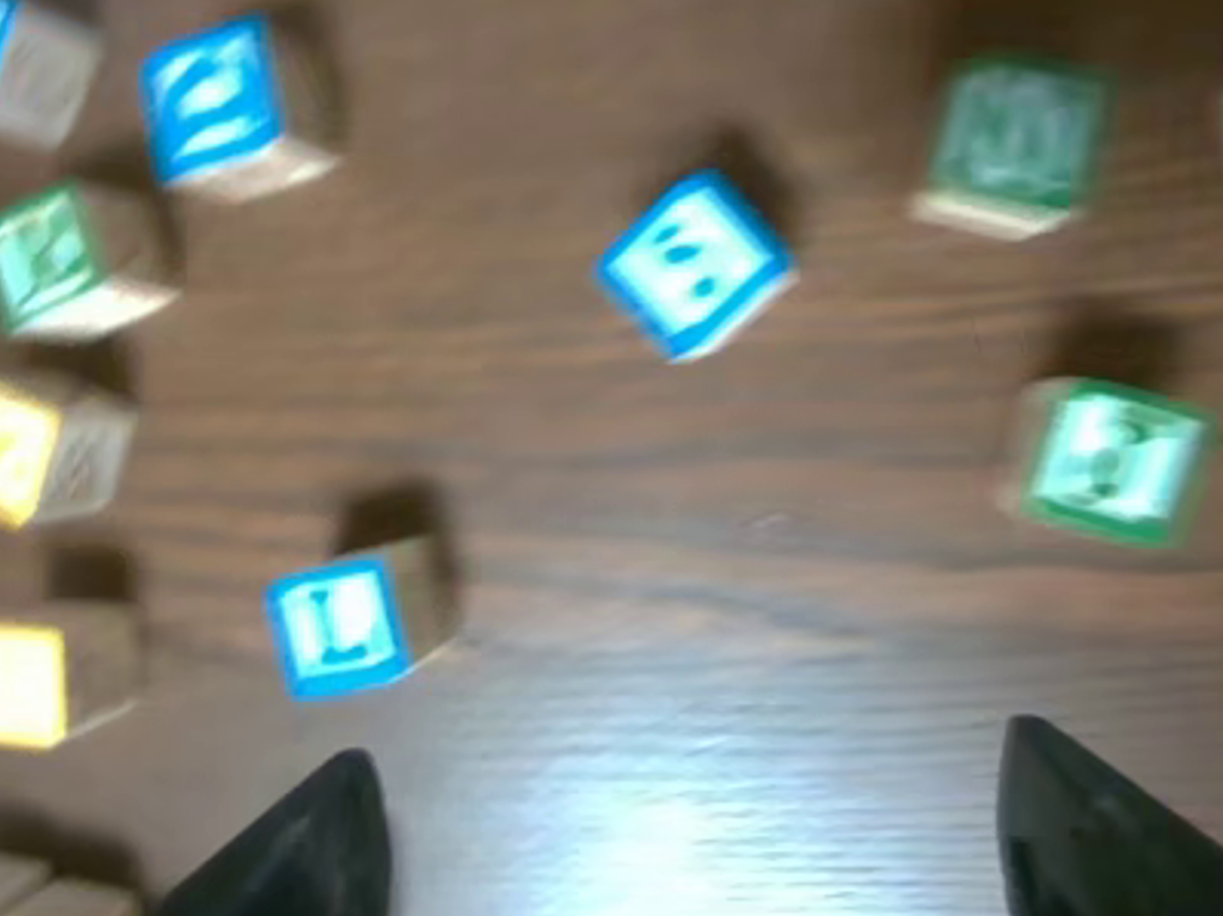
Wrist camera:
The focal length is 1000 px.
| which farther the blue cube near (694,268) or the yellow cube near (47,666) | the yellow cube |
